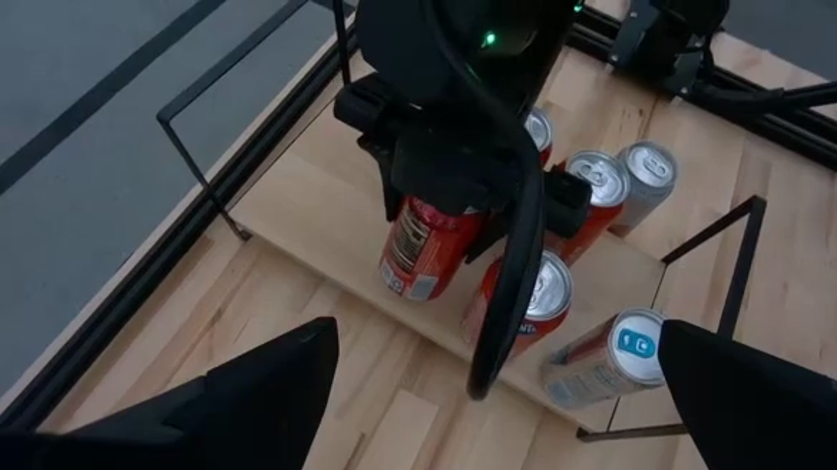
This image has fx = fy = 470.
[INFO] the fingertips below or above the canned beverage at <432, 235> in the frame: below
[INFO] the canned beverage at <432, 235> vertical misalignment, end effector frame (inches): down: 1.6
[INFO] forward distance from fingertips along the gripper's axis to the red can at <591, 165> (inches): 11.2
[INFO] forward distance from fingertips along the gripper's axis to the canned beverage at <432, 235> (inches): 8.9
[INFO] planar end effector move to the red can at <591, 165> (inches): right: 3.7 / up: 0.0
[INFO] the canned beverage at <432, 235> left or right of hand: left
